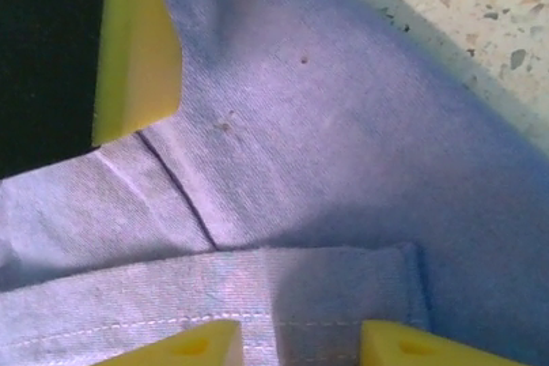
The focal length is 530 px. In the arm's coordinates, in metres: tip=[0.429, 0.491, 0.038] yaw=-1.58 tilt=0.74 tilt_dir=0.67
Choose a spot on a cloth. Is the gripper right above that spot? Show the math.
Cloth: at (328, 185)
Where the gripper would land: (324, 333)
Offset right in the picture ≈ 0.000 m
Offset up in the picture ≈ 0.028 m
Picture right, in the arm's axes = (cos(yaw), sin(yaw)) = (cos(-1.58), sin(-1.58)) = (-0.009, -1.000)
Picture up, in the arm's axes = (-sin(yaw), cos(yaw)) = (1.000, -0.009)
Move = offset right · picture right + offset up · picture up = 0.000 · (-0.009, -1.000) + 0.028 · (1.000, -0.009) = (0.028, 0.000) m
Target = tip + move = (0.429, 0.491) + (0.028, 0.000) = (0.457, 0.491) m
Length of the move = √(0.028² + 0.000²) = 0.028 m
Lined up (within 0.02 m)? 0.028 ≥ 0.02, so no
